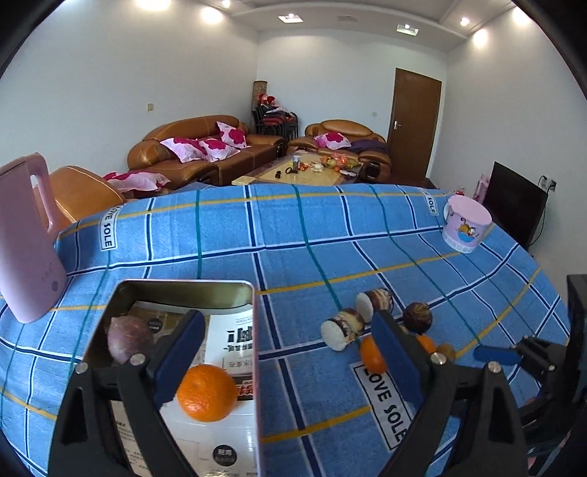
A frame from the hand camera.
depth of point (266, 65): 3.2 m
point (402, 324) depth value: 0.2 m
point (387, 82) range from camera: 2.8 m
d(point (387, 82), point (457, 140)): 1.6 m
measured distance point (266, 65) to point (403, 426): 4.9 m
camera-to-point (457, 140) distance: 2.5 m
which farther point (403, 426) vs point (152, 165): point (152, 165)
